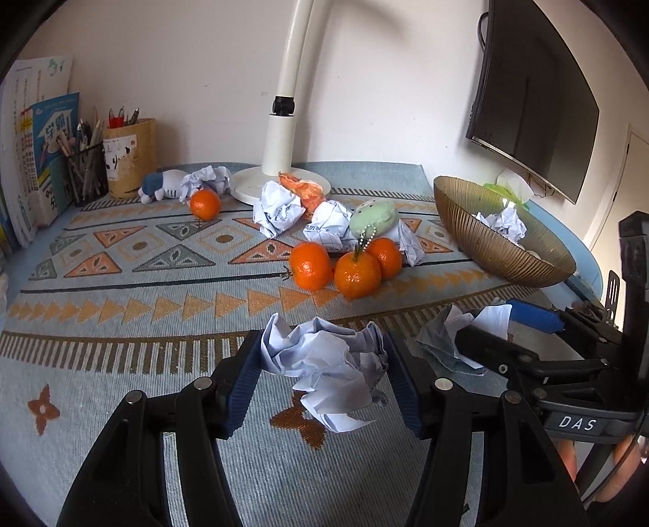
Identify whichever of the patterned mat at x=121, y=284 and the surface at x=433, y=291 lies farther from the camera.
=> the surface at x=433, y=291
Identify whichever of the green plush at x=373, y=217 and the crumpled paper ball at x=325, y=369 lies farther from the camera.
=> the green plush
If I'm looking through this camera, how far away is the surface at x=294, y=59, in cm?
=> 26.5 cm
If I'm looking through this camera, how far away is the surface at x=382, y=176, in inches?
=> 19.0 in
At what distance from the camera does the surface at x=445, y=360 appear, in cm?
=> 15.9 cm
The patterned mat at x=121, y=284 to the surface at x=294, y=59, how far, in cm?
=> 36.2 cm
